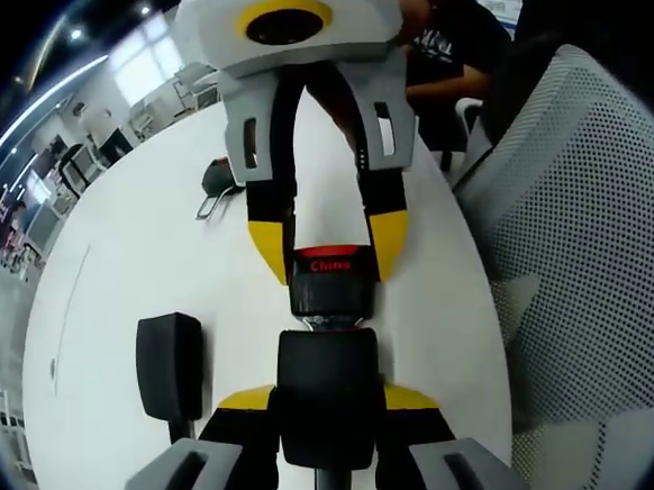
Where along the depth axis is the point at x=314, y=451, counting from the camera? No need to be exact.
Estimated at 0.08 meters.
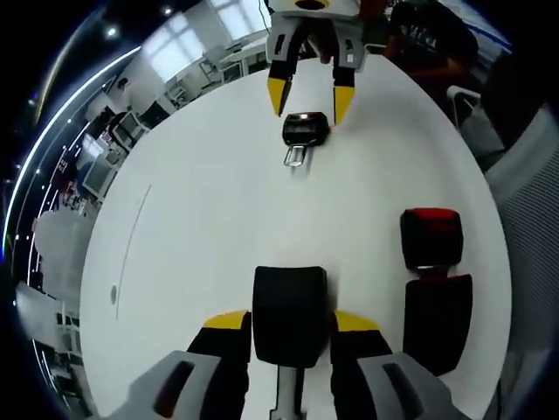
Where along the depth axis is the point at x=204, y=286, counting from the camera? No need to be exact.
Estimated at 0.18 meters.
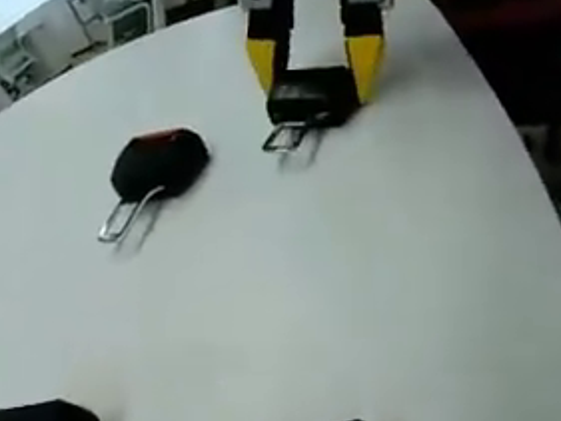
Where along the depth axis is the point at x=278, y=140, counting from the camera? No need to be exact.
Estimated at 0.26 meters.
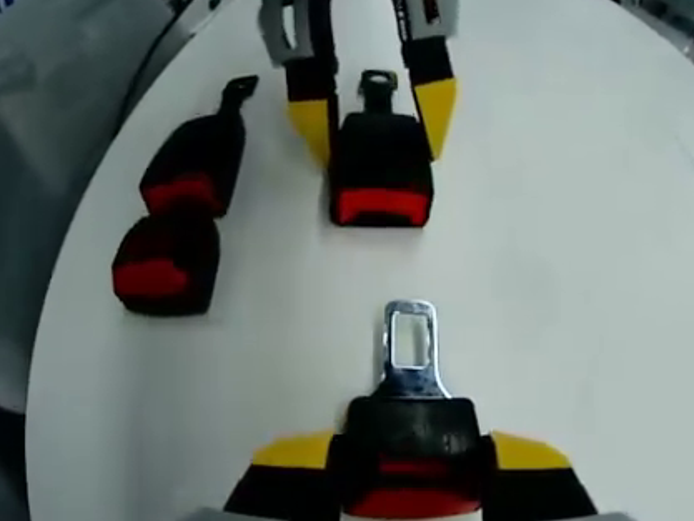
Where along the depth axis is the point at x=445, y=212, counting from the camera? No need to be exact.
Estimated at 0.19 meters.
